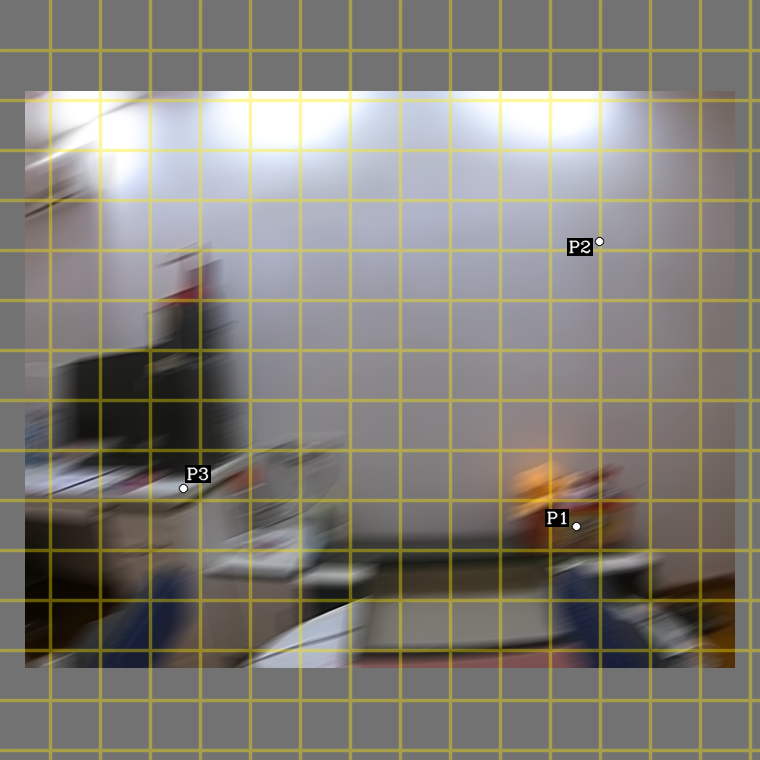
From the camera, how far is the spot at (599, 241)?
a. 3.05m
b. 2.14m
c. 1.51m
c.
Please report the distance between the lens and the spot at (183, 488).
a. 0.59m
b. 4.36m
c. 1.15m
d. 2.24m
c.
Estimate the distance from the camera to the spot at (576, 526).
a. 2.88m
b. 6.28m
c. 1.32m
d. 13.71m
c.
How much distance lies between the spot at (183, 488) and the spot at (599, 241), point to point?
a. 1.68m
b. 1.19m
a.
